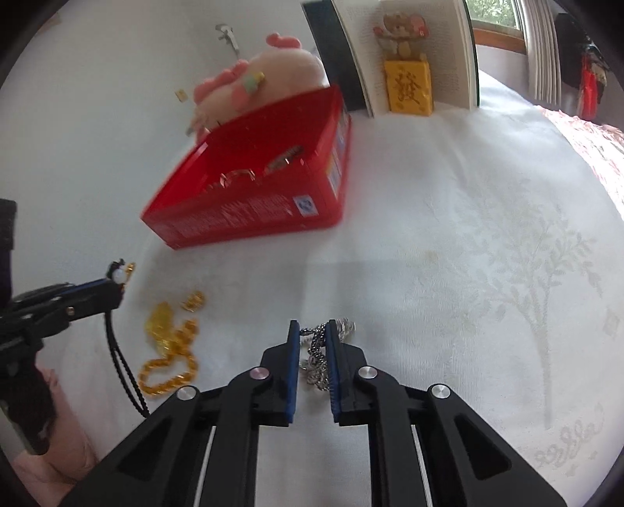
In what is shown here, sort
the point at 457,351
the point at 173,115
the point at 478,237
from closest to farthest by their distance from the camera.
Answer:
1. the point at 457,351
2. the point at 478,237
3. the point at 173,115

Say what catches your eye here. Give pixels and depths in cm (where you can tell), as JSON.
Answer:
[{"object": "white embroidered cloth", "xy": [487, 273], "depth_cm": 13.3}, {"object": "silver chain", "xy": [318, 351]}, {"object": "yellow block", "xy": [408, 88], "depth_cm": 25.9}, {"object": "open book", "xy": [452, 58]}]

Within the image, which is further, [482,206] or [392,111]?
[392,111]

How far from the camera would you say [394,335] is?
0.452 feet

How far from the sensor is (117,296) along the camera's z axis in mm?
113

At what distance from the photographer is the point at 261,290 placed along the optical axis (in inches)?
7.74

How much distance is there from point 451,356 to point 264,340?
0.13m

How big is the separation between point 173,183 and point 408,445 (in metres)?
0.38

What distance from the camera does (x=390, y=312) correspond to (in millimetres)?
147

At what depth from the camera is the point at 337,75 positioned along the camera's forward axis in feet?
0.94

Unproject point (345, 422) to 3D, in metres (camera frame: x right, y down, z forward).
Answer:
(0.011, 0.053, 0.067)

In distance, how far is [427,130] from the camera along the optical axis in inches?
9.74

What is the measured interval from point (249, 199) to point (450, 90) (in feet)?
1.19

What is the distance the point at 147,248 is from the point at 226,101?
0.31 meters

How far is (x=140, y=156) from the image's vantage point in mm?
961

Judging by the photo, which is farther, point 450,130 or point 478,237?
point 450,130

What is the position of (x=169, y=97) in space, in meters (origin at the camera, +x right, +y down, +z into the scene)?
(-0.893, -1.057, 1.024)

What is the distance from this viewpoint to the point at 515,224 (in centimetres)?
14.0
